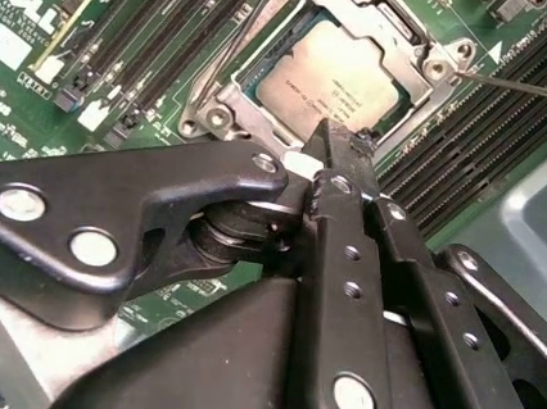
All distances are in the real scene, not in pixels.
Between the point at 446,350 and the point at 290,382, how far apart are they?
0.03 metres

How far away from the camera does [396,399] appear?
0.243ft

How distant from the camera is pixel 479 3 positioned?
0.589ft

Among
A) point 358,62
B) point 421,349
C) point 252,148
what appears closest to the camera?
point 421,349

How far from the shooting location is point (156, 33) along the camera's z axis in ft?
0.59

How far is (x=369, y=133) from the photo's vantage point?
195 millimetres

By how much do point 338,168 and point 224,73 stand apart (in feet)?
0.25

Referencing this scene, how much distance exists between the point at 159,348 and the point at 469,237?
18.3 cm

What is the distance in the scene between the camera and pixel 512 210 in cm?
21.3

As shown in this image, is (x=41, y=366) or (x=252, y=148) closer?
(x=41, y=366)

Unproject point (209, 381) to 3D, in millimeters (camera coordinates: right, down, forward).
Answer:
(-8, 22, 64)

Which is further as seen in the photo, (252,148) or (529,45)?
(529,45)

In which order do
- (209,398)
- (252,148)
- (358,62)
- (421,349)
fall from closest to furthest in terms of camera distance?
1. (209,398)
2. (421,349)
3. (252,148)
4. (358,62)

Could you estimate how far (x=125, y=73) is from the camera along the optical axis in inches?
7.30

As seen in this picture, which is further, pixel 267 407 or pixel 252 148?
pixel 252 148

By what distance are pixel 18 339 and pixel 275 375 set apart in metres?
0.03

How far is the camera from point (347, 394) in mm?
63

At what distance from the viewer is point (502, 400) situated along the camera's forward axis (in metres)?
0.07

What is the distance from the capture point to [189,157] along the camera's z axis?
101 mm

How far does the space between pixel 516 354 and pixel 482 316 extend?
10mm

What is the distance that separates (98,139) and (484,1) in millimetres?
156

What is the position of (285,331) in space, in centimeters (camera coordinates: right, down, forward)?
(0.2, 1.9, 7.8)

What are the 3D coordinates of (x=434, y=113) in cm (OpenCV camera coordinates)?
(6.5, -3.7, 19.9)
